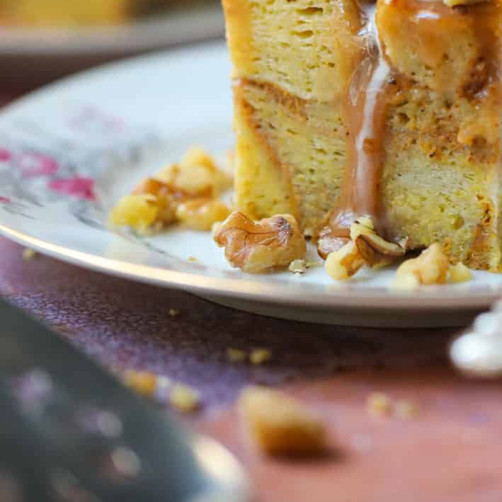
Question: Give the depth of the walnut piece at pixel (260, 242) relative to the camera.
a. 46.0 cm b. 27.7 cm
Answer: a

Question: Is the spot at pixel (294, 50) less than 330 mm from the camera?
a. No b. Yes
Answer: a

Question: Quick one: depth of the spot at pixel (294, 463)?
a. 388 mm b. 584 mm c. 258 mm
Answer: a

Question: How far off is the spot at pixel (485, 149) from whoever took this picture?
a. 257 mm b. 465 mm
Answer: b

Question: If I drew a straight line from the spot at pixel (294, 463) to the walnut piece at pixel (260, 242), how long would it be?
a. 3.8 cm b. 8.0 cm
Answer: b

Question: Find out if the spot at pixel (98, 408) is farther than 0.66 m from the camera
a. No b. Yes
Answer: a

